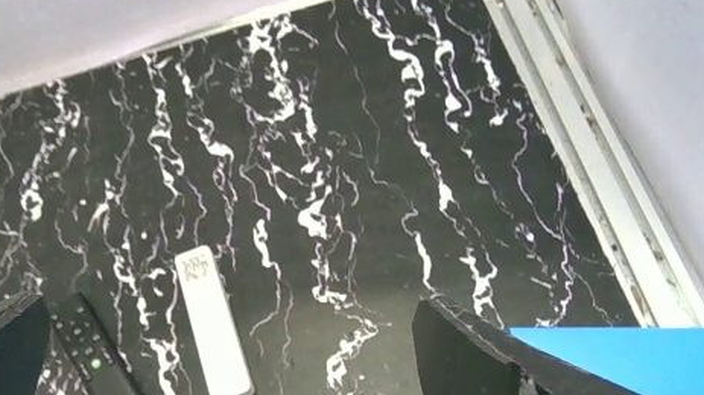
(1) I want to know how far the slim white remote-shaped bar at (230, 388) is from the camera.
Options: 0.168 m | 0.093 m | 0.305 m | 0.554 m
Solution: 0.554 m
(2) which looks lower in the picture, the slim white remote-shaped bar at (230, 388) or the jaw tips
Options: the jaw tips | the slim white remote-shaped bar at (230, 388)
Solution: the slim white remote-shaped bar at (230, 388)
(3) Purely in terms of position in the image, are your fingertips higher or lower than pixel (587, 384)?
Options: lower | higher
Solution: higher
